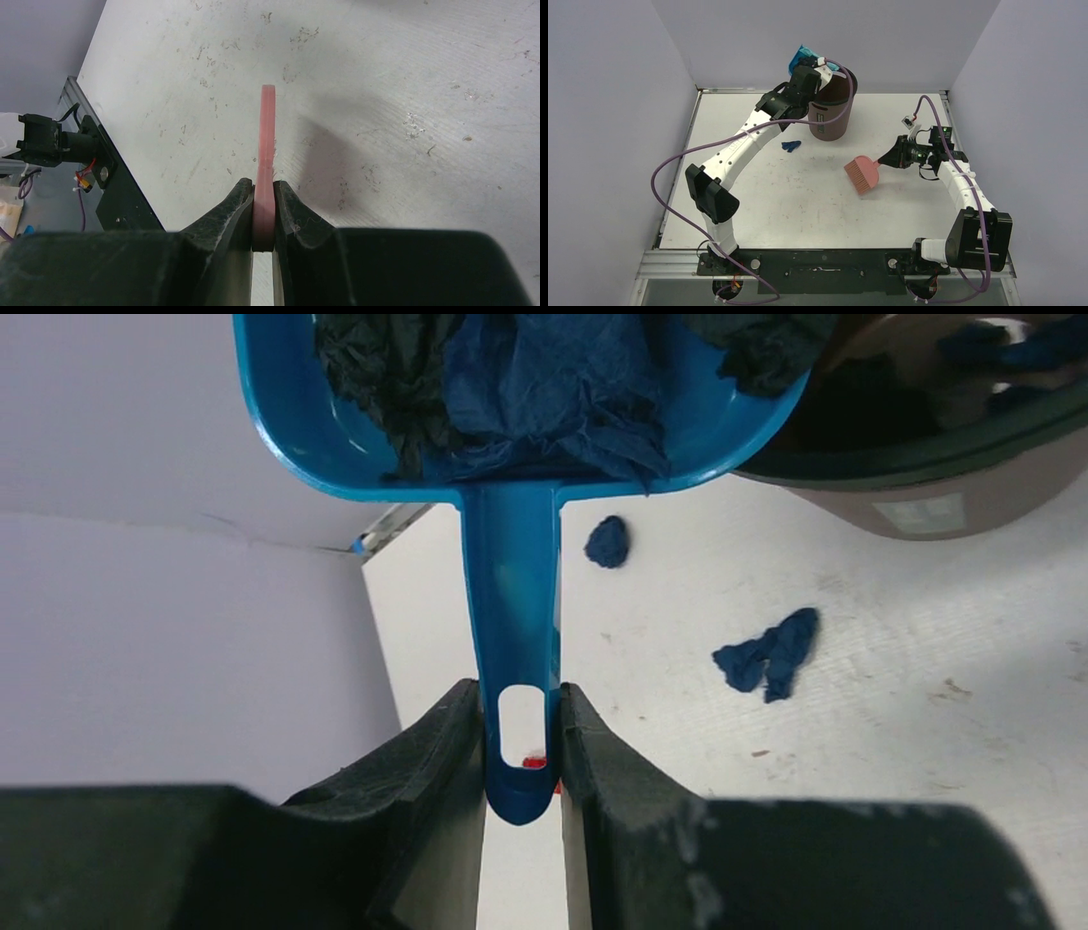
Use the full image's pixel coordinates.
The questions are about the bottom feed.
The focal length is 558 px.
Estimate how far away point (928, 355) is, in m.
0.311
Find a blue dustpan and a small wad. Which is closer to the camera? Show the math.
Blue dustpan: pixel (513, 572), depth ≈ 11.8 cm
Small wad: pixel (607, 541), depth ≈ 47.5 cm
Compare the depths: 11.8 < 47.5
Closer to the camera: blue dustpan
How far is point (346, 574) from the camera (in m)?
0.744
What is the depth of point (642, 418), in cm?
11.5
